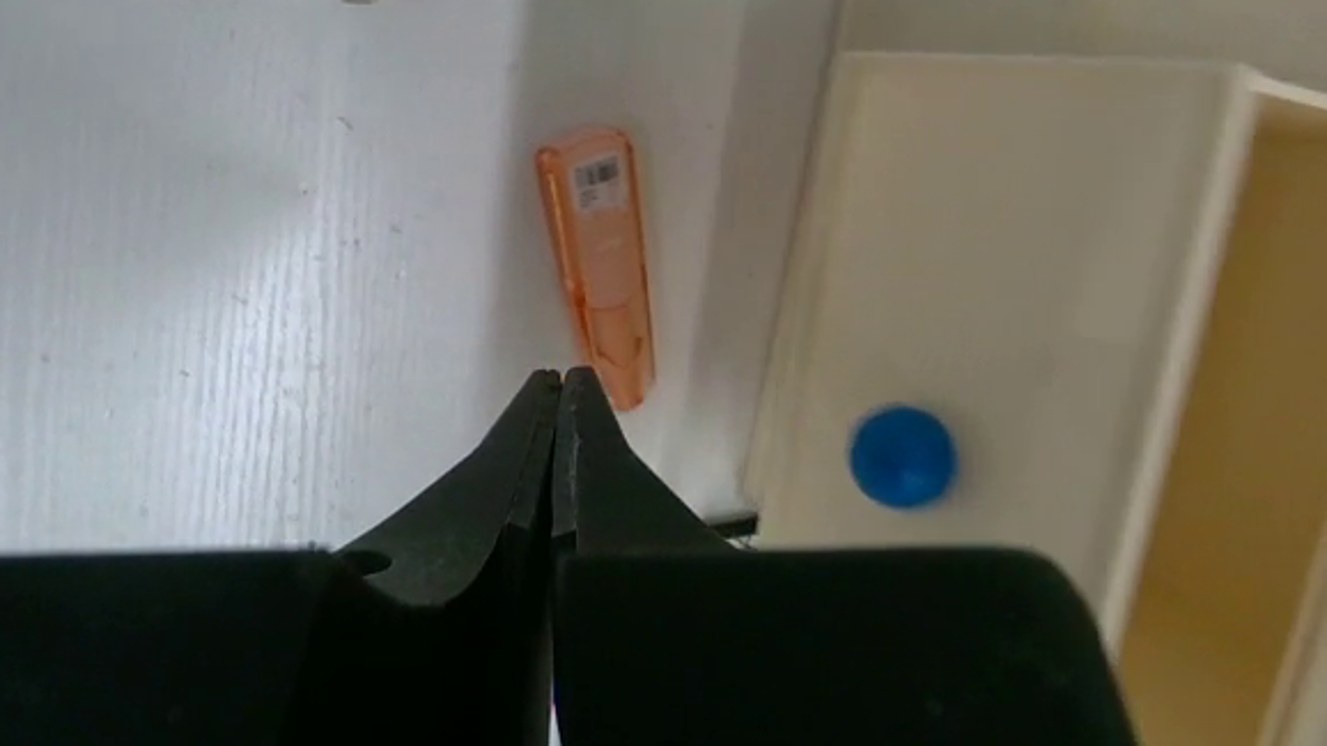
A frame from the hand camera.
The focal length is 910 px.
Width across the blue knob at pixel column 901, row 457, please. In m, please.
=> 0.02
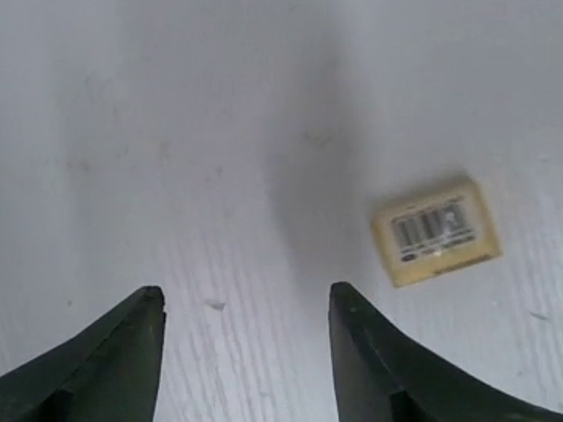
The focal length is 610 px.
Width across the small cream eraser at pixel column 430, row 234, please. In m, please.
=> 0.03
